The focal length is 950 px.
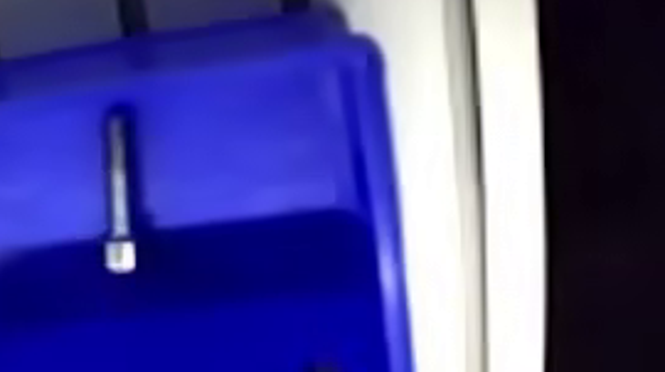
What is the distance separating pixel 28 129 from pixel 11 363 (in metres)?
0.075

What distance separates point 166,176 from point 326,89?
58 millimetres

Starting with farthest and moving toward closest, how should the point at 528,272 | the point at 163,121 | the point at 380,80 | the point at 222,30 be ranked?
the point at 528,272, the point at 163,121, the point at 222,30, the point at 380,80

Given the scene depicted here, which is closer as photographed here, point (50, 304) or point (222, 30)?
point (222, 30)

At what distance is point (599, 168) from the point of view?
4.220ft

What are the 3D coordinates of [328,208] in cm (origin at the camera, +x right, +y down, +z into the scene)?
(-0.1, 0.7, 30.4)

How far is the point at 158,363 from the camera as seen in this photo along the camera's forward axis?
27.2 centimetres

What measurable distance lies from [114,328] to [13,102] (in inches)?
3.78

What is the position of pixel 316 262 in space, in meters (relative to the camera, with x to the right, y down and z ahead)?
(-0.005, 0.024, 0.300)

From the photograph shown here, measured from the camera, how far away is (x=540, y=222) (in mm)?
312

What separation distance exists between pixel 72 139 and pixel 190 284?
60mm

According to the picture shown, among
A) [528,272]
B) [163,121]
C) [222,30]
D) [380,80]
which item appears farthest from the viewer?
[528,272]

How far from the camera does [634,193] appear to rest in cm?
130.2

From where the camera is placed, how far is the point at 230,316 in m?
0.288

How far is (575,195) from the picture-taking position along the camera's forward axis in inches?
51.17

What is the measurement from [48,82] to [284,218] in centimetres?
9.8

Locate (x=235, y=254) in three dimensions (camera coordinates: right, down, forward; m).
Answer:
(-0.031, 0.022, 0.304)

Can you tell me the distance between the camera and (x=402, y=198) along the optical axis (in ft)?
1.003

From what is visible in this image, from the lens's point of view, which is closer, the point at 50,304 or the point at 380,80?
the point at 380,80

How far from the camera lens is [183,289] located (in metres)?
0.297

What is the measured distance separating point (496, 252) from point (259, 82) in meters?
0.097

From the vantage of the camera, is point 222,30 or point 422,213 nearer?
point 222,30

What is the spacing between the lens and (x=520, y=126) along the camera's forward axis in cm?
30.1
